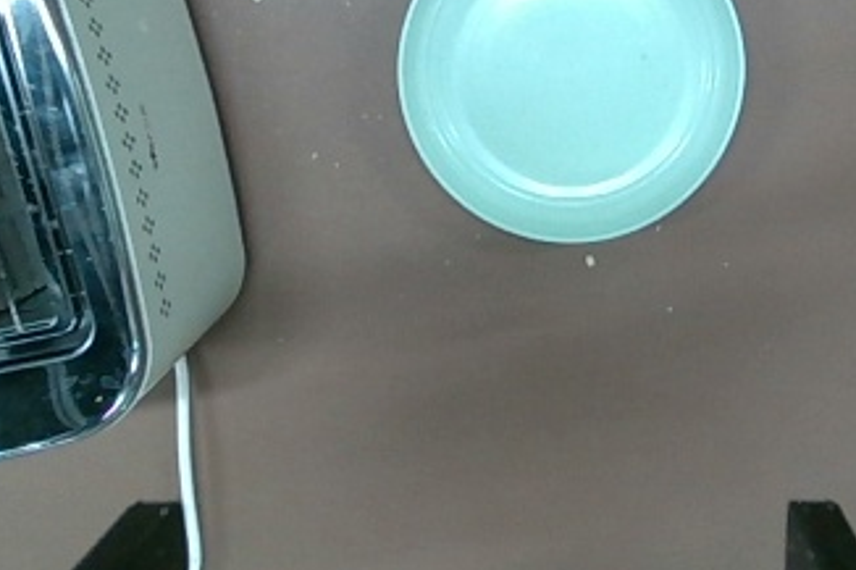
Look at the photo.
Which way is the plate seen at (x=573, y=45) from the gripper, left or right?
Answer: right
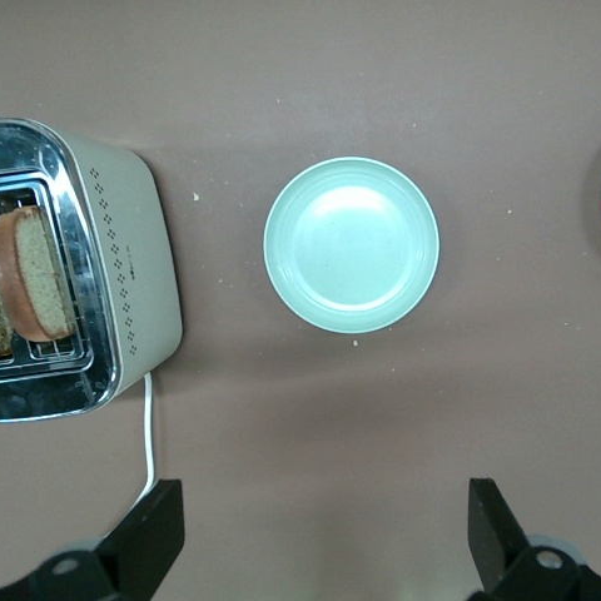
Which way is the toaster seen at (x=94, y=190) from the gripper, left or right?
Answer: left
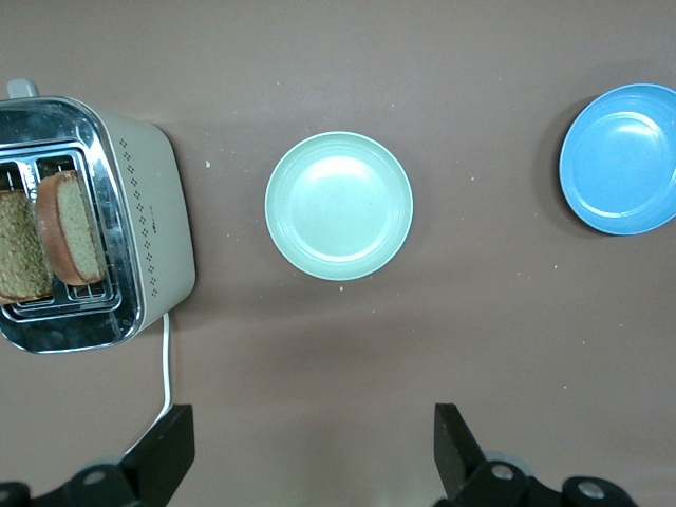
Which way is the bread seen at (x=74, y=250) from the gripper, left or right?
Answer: left
